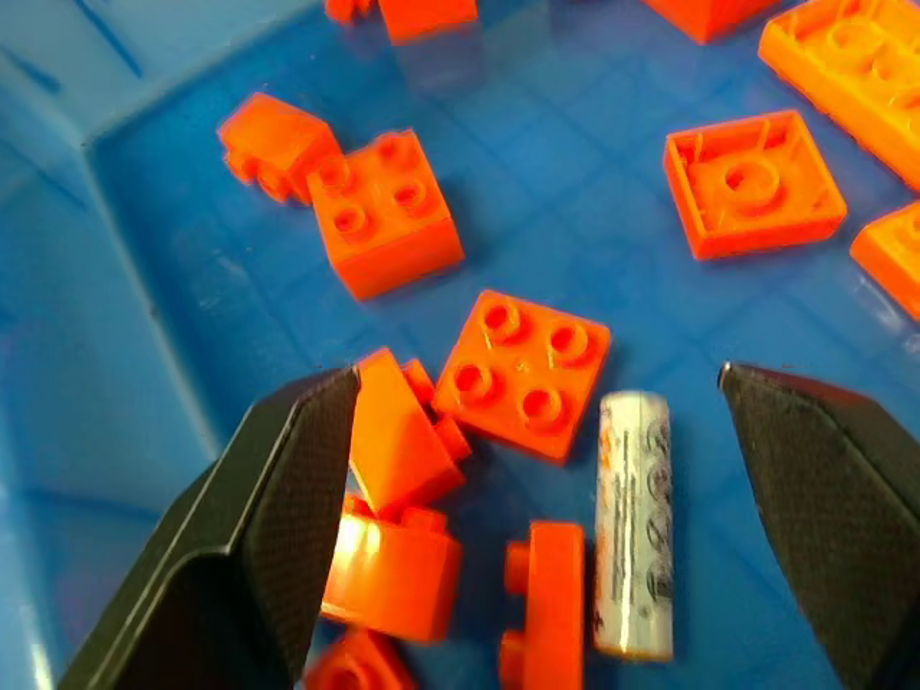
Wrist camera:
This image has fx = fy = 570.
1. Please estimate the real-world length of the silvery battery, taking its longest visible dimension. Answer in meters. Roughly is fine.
Around 0.05m long.
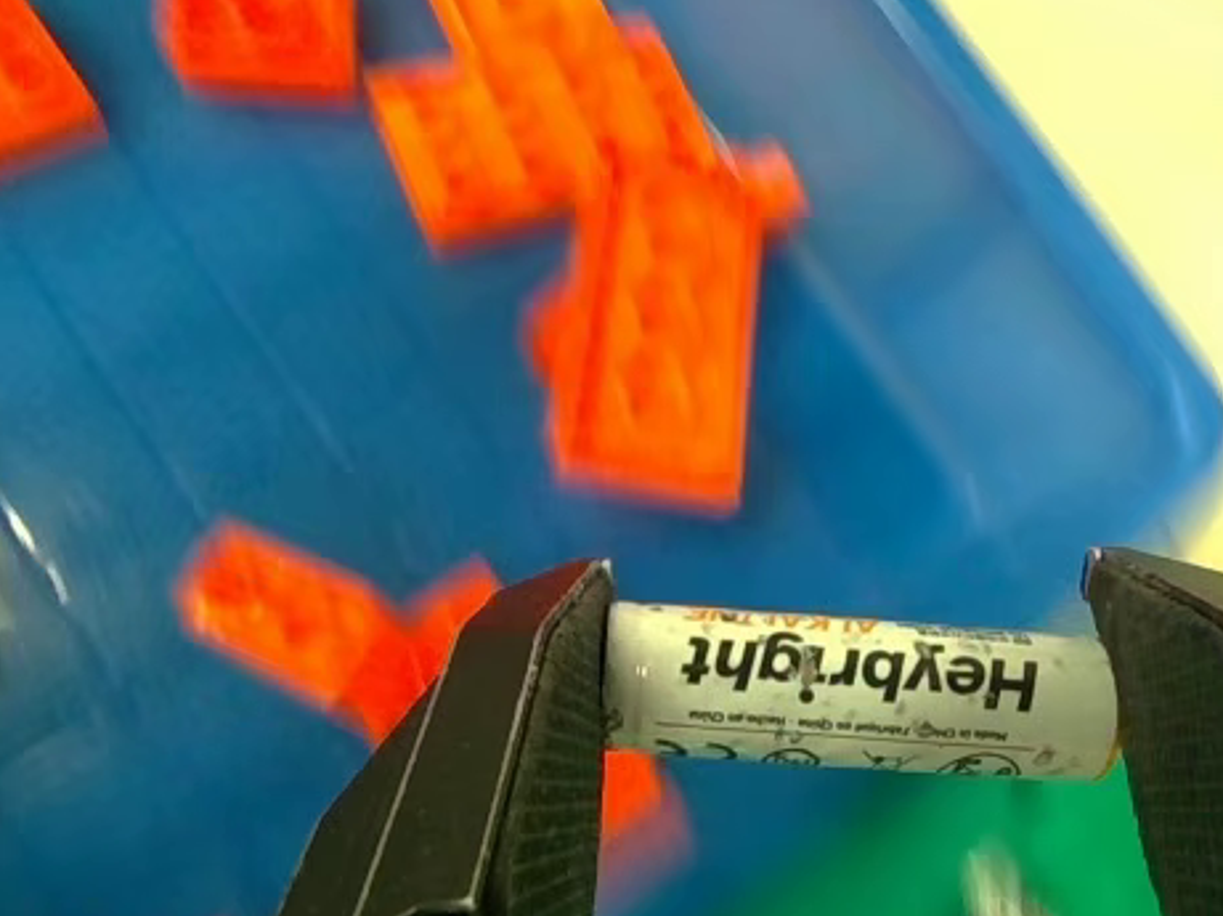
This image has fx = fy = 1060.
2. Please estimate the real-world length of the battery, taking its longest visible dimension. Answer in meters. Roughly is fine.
Around 0.05m long.
